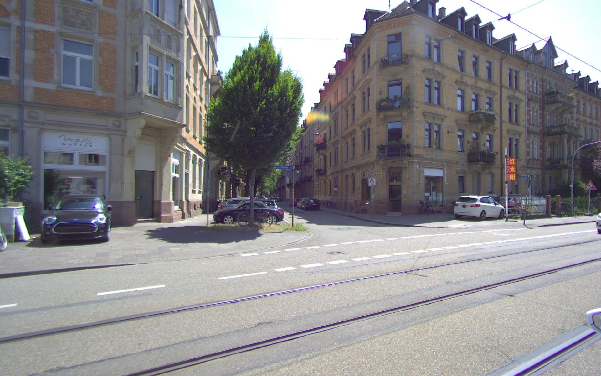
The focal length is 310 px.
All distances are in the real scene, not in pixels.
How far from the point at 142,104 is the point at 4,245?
330 inches

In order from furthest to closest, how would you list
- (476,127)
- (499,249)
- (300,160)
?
(300,160) → (476,127) → (499,249)

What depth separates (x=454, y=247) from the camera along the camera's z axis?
8388 millimetres

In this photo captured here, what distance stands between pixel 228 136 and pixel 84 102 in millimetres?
6723

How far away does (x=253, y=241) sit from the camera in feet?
32.4

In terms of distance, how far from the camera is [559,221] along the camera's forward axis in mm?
16465

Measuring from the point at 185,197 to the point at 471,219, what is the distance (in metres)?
18.7

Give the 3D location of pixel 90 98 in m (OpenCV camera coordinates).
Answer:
(-9.57, -3.96, 13.90)

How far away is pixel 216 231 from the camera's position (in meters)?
11.7

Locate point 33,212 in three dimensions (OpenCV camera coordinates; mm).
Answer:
(-11268, 898, 12870)

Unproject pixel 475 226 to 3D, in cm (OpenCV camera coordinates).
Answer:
(772, 156, 1374)

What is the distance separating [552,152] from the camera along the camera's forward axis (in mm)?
35486

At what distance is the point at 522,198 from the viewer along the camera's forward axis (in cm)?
2224

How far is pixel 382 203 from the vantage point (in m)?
25.6

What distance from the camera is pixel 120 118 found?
1455cm

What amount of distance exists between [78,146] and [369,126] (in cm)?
2082

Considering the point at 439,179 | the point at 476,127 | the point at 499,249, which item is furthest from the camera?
the point at 476,127

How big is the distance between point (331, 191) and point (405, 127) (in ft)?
55.7

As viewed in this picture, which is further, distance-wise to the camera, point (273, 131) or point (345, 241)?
point (273, 131)

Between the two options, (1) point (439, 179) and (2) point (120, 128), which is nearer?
(2) point (120, 128)

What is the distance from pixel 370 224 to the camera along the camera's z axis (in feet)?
49.2

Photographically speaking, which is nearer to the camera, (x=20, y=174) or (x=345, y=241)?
(x=345, y=241)

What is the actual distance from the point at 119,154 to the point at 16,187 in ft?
14.4
